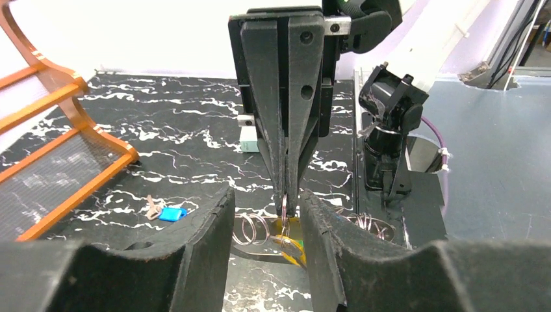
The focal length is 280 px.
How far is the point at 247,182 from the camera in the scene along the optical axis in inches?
18.74

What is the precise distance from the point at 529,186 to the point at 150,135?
0.68m

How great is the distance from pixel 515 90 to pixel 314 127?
0.65 metres

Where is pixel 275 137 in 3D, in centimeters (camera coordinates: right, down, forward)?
(0.4, -1.4, 18.3)

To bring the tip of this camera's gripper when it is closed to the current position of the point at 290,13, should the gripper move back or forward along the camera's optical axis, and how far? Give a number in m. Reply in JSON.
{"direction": "forward", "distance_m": 0.019}

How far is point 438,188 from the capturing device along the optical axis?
0.44 meters

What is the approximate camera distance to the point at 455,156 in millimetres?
490

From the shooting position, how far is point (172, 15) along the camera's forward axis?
681 mm

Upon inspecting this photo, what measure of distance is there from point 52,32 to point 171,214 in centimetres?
60.3

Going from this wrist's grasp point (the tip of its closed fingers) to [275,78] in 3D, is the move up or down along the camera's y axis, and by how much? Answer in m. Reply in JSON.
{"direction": "up", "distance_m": 0.067}

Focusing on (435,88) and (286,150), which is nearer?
(286,150)

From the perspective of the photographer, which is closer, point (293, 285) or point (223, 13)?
point (293, 285)

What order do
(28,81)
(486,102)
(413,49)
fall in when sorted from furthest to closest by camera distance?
(486,102) → (28,81) → (413,49)

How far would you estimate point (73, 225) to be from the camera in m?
0.44

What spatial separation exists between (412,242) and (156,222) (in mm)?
372

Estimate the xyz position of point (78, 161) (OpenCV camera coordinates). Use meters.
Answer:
(-0.363, 0.005, 0.525)

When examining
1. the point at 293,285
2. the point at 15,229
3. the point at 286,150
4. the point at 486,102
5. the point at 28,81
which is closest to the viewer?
the point at 286,150

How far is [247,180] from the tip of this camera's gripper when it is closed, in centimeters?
33.2

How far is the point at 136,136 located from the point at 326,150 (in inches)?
15.37

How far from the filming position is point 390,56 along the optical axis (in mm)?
401

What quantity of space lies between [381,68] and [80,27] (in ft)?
2.61

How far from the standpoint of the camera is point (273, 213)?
0.43 m

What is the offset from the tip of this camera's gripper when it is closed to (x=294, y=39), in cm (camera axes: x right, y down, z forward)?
(1.7, -8.8, 1.6)

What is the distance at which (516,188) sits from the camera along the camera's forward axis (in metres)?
0.43

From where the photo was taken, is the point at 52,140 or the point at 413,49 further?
the point at 52,140

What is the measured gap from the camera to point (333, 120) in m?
0.58

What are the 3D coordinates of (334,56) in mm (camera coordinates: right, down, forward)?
(46, -73, 201)
